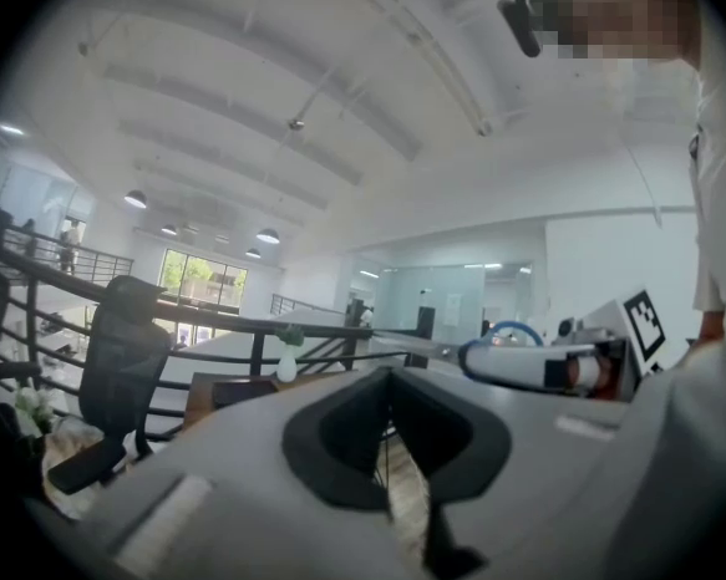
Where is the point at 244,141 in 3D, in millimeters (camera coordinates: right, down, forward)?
(-2338, -2761, 2689)

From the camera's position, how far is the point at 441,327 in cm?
381.9

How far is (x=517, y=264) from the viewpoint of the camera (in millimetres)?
2913

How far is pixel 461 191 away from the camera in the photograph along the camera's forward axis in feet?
6.176

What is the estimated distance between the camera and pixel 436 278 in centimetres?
413.7

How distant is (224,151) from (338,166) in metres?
2.508

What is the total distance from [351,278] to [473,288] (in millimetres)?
2675

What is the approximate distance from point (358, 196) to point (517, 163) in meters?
2.967

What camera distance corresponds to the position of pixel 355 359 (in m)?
1.442

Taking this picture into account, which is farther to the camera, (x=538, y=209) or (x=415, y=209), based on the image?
(x=415, y=209)

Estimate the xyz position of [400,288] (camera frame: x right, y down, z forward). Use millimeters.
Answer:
(982, -44, 4867)

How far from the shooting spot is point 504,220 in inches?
57.17

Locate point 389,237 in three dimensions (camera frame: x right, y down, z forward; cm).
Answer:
(38.2, -78.4, 268.0)

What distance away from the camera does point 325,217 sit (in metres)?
4.585

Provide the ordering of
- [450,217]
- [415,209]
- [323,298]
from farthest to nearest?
[323,298], [415,209], [450,217]

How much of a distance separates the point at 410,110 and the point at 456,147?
82.8 cm

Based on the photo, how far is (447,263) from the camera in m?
3.870

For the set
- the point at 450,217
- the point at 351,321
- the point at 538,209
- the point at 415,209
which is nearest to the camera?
the point at 538,209

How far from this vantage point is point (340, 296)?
4.188 metres

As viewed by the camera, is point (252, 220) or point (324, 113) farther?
point (252, 220)

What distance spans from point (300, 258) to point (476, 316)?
4696 millimetres

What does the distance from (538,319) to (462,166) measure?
2581mm

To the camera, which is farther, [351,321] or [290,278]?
[290,278]
